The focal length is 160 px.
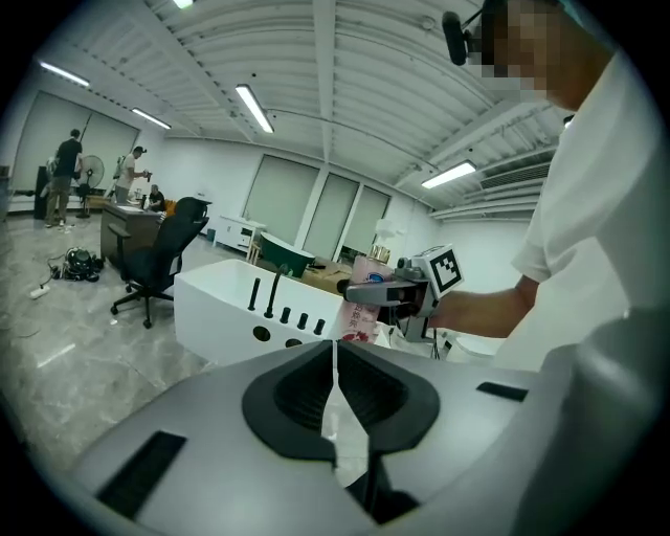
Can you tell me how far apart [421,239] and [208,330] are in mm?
4399

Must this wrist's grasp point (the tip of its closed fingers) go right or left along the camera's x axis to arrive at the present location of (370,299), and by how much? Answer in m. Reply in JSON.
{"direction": "right", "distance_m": 0.039}

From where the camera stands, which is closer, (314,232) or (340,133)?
(340,133)

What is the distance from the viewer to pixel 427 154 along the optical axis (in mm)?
1990

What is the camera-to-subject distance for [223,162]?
3.17m

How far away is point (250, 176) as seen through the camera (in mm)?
3346

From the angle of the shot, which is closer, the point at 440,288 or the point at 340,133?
the point at 440,288

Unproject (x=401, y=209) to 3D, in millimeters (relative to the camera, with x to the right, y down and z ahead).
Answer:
(1646, -1449, 3650)

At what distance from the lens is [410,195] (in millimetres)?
3354

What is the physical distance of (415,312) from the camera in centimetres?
22.1

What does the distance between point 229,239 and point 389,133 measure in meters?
3.69

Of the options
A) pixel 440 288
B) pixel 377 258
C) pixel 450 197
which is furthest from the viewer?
pixel 450 197

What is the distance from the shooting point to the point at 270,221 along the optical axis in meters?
3.66

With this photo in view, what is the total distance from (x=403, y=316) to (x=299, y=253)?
2997 mm

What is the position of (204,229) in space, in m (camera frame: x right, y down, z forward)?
(-3.538, -1.030, 3.502)

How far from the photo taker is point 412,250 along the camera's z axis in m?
3.83

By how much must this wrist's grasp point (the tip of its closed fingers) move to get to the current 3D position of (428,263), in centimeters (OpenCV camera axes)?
(12.4, -6.0, 9.5)

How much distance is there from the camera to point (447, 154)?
1559 mm

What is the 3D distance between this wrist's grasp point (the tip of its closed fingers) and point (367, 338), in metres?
0.15

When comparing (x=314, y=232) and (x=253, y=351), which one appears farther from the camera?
(x=314, y=232)

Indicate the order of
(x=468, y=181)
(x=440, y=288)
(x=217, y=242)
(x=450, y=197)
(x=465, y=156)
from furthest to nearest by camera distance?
(x=217, y=242), (x=450, y=197), (x=468, y=181), (x=465, y=156), (x=440, y=288)

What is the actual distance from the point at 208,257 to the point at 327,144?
3142 millimetres

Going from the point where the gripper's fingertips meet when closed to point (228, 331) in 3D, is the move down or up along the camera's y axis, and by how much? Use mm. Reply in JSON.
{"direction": "down", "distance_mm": 340}

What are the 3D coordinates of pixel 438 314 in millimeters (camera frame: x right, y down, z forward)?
(175, 80, 236)

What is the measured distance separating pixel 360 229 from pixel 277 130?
2.94 m

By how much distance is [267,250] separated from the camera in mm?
3023

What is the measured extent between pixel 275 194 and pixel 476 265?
464.3 centimetres
